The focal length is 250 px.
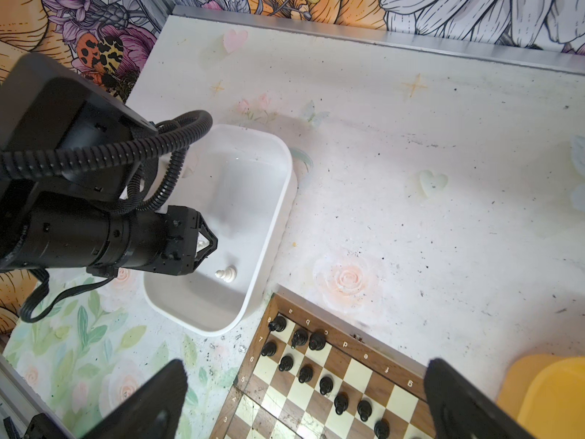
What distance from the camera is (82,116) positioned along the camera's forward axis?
0.500ft

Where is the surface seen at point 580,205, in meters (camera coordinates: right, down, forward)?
(0.319, -0.015, 0.254)

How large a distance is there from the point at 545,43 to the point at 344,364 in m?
0.47

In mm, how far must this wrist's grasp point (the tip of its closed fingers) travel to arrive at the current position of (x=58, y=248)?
182

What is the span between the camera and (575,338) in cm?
22.8

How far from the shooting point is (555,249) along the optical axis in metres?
0.25

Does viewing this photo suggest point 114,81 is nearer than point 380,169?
No

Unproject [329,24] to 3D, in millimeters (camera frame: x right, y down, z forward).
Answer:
(66, -312, 435)

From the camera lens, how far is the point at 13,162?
0.12 metres

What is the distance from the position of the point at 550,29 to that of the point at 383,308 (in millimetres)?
387

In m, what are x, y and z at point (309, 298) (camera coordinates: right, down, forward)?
(0.024, 0.100, 0.322)

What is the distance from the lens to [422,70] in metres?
0.35

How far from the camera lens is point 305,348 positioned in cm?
29.5

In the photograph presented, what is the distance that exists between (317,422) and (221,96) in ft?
1.59

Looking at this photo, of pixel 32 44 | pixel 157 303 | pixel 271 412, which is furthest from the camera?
pixel 32 44

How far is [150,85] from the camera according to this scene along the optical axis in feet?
1.71

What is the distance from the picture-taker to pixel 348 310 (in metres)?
0.30

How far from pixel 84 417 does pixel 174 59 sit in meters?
0.61

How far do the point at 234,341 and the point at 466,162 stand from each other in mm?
378

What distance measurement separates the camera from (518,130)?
29.2 centimetres

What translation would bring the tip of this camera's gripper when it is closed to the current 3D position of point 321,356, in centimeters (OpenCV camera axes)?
(3.1, 9.9, 19.5)

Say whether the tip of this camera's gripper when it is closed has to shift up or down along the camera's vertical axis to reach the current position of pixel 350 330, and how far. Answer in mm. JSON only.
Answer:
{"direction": "down", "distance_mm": 75}

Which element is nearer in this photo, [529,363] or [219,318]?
[529,363]

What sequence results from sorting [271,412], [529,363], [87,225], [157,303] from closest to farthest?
[87,225], [529,363], [271,412], [157,303]

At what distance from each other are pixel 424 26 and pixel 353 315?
406mm

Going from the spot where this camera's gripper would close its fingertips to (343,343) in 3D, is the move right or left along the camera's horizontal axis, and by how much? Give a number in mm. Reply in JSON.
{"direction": "right", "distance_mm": 57}

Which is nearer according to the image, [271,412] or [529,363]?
[529,363]
